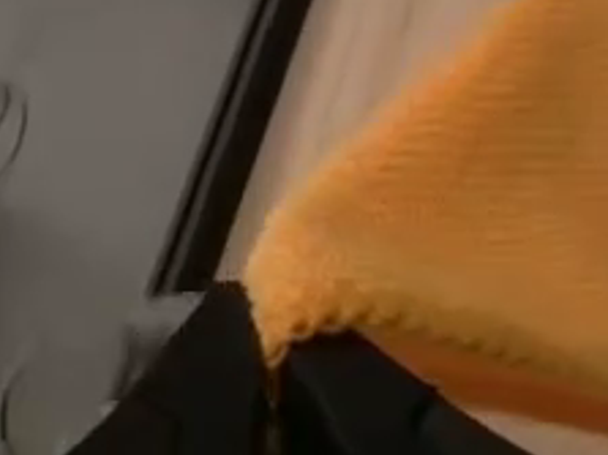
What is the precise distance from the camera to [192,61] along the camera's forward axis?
2.053 m

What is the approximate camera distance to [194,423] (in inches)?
2.71

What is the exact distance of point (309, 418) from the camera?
0.079 metres

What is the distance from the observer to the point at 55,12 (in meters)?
2.641

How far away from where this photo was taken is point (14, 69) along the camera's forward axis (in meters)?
2.668

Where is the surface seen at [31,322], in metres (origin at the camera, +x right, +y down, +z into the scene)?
(-0.649, 0.227, 2.046)

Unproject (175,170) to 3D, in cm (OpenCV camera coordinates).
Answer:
(-28.7, -12.7, 193.2)

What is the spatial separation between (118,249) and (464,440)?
76.02 inches

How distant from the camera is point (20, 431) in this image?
75.01 inches

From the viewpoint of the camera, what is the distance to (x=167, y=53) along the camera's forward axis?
7.013 feet

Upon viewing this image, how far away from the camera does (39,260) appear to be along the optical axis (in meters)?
2.144

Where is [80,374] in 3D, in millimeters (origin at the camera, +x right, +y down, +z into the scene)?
(-478, 313, 1852)

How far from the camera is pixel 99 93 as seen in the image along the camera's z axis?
2.289 m

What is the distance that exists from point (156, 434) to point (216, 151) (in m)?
0.348
